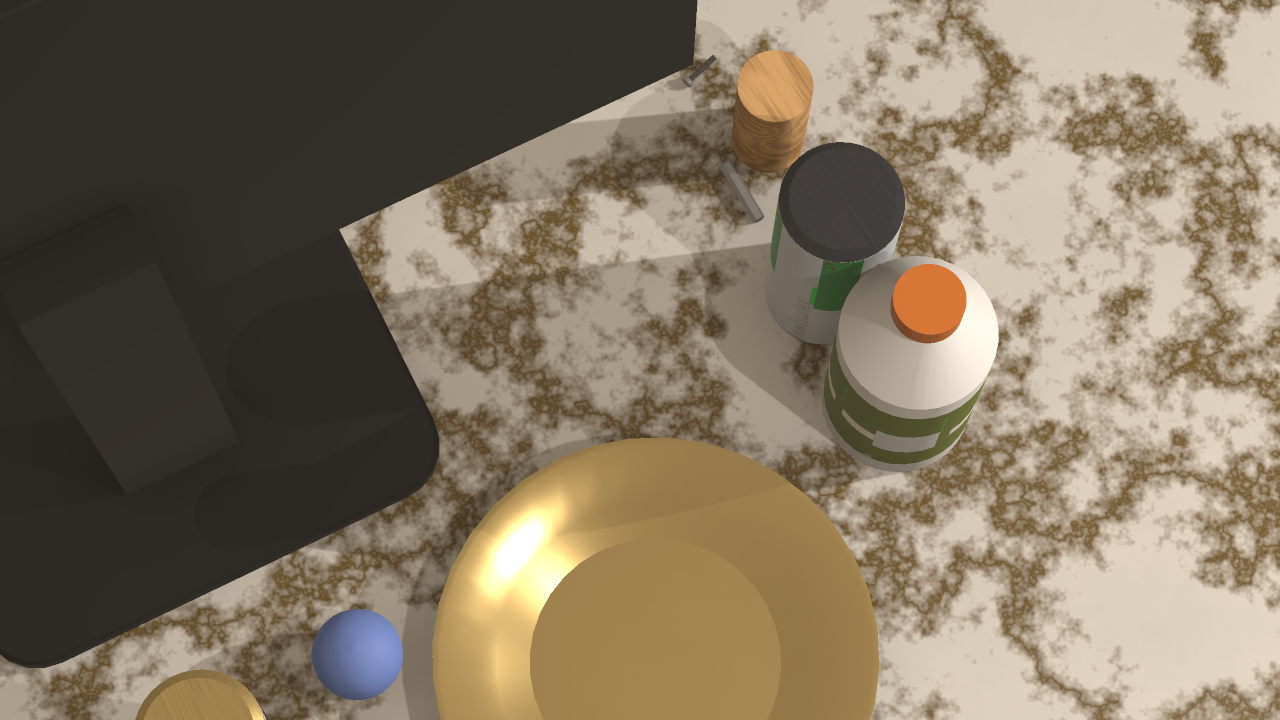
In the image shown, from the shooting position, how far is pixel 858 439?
1392 mm

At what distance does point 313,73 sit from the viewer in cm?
113.4

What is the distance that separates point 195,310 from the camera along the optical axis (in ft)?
4.69

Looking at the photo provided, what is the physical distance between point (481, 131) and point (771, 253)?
16.9 centimetres

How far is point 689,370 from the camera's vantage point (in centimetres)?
143.5

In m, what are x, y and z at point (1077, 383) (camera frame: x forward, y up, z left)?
(1.435, -0.011, -0.199)

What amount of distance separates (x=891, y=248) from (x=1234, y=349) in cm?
20.1

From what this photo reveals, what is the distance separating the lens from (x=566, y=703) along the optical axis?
4.559ft

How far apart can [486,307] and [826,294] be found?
0.17 meters

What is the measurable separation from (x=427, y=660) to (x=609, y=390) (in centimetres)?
14.8

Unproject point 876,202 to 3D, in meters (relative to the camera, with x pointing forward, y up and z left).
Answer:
(1.317, 0.066, -0.099)

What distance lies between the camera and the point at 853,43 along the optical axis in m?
1.48

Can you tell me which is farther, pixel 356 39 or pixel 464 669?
pixel 464 669

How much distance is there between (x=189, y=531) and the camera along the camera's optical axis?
140.3 centimetres

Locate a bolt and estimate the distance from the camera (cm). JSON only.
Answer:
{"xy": [698, 72], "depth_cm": 147.0}

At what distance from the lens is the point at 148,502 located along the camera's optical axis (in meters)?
1.41

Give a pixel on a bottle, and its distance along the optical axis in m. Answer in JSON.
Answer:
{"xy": [908, 362], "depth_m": 1.301}

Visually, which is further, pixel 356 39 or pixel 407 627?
pixel 407 627
